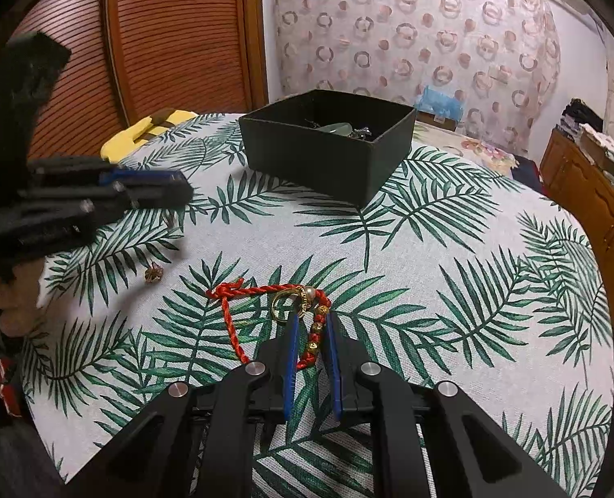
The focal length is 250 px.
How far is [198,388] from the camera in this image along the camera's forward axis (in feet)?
0.22

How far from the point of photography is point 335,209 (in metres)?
0.19

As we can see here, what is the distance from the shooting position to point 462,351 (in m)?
0.11

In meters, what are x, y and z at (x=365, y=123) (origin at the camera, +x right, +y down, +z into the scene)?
(0.065, -0.142, 0.252)

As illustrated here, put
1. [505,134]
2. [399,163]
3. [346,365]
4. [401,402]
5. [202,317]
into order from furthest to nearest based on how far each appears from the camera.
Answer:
[505,134] > [399,163] > [202,317] > [346,365] > [401,402]

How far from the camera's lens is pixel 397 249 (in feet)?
0.53

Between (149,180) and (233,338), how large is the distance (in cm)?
10.0

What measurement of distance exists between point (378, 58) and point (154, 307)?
2106 millimetres

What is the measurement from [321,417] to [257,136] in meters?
0.21

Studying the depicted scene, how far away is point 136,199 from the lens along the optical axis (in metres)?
0.11

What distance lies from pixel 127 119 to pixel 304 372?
991 millimetres

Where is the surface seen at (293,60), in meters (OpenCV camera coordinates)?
(-0.126, -1.653, 1.728)

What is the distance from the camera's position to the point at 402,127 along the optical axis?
0.624 ft

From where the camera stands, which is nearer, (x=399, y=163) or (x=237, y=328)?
(x=237, y=328)

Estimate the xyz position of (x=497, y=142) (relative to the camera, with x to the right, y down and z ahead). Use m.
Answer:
(1.473, -0.854, 1.393)

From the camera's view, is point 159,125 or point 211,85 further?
point 211,85

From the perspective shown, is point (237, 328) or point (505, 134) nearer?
point (237, 328)

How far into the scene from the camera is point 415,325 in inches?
4.90

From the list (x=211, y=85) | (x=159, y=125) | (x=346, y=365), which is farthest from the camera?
(x=211, y=85)

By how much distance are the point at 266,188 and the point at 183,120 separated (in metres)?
0.62

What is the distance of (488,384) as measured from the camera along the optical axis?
0.09 metres

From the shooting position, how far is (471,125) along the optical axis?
145.7 cm

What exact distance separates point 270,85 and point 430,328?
2.44 m
